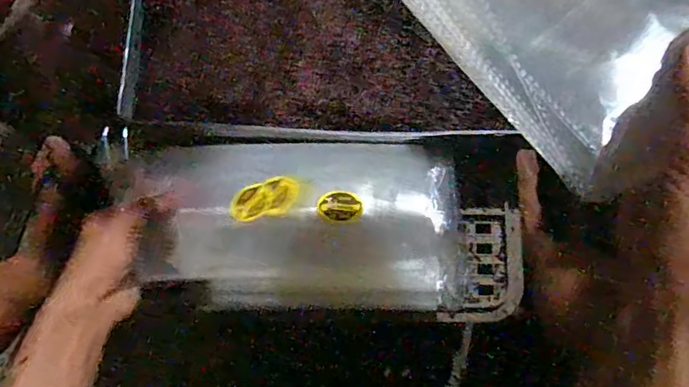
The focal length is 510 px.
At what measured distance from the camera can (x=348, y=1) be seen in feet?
1.727

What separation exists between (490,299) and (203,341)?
278 millimetres

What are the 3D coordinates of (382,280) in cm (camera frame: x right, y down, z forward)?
(3.5, 8.0, 46.8)

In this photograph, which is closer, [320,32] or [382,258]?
[382,258]

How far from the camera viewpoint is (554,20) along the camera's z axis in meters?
0.264

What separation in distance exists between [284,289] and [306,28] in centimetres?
26.6

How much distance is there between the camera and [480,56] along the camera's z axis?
0.911 feet

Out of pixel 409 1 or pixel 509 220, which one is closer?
pixel 409 1

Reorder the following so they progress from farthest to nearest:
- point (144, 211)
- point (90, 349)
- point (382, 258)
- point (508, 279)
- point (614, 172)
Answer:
point (508, 279)
point (382, 258)
point (144, 211)
point (90, 349)
point (614, 172)

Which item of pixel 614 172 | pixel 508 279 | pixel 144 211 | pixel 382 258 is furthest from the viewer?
pixel 508 279

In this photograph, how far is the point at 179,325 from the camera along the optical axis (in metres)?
0.441

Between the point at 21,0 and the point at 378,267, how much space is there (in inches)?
29.31

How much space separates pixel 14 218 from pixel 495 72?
0.635 meters

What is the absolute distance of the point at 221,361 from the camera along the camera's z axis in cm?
44.9

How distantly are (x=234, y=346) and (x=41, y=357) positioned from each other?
0.506 ft

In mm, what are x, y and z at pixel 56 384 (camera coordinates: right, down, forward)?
(-194, 129, 346)

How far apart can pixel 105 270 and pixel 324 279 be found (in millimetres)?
185

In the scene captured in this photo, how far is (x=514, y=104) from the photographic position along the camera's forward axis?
284 millimetres

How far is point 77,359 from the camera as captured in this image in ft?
1.176

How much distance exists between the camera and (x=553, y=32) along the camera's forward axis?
265mm

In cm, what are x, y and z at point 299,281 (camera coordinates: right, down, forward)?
(-4.1, 8.1, 47.3)

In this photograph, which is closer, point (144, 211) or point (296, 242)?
point (144, 211)

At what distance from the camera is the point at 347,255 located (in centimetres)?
47.4
